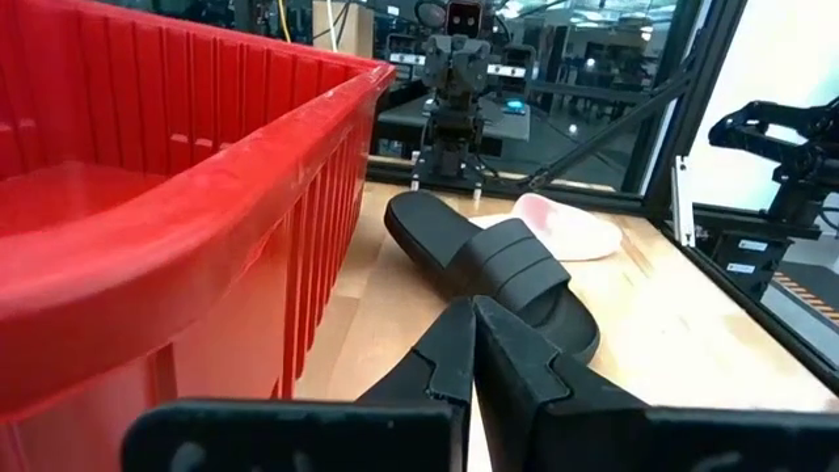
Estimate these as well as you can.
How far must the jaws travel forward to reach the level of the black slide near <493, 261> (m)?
0.25
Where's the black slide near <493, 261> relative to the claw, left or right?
right
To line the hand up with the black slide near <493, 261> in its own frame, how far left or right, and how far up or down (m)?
right: 0.05, then down: 0.09
